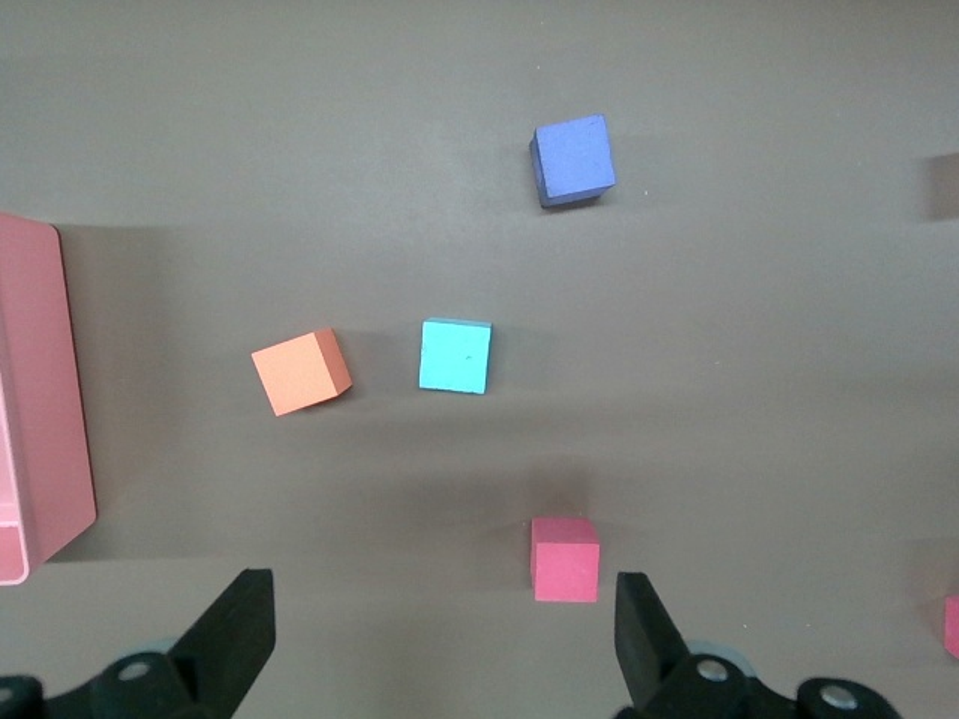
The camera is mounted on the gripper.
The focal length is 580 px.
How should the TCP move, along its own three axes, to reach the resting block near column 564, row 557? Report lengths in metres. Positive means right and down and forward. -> 0.084, 0.148, 0.362
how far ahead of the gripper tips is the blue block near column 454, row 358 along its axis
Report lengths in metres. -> 0.351
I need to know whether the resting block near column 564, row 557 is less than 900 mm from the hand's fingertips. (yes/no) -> Yes.
